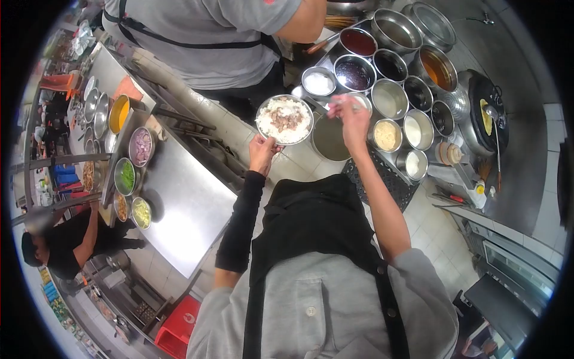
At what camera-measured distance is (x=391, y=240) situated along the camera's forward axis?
0.369 meters

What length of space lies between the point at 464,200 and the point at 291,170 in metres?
1.385

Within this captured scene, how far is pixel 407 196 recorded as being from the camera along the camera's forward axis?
4.892 feet

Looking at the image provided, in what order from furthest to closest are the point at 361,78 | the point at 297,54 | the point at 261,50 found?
the point at 297,54 → the point at 361,78 → the point at 261,50

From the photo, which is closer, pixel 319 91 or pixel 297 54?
pixel 319 91

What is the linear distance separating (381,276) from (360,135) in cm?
29.5

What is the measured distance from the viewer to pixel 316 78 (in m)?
0.587

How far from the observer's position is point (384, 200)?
38.3cm

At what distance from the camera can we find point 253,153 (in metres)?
0.485

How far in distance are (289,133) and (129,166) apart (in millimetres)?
774

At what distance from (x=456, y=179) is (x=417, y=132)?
1.621ft

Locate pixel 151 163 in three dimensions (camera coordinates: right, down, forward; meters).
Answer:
(-0.642, -0.094, 0.661)

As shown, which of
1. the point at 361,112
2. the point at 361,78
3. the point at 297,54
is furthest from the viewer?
the point at 297,54

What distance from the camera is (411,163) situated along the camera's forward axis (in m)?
0.633

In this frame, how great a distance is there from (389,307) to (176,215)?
818 millimetres

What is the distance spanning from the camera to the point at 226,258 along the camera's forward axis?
412 millimetres

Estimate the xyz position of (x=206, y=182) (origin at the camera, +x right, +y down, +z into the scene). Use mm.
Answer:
(-329, -6, 654)

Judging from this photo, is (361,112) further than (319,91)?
No

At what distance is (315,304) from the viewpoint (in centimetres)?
18.8

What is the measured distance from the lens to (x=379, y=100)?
57.9 centimetres

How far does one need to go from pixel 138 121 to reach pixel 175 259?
69.9cm

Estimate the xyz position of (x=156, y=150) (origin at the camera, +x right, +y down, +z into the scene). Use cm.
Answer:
(-60.2, -14.8, 64.9)
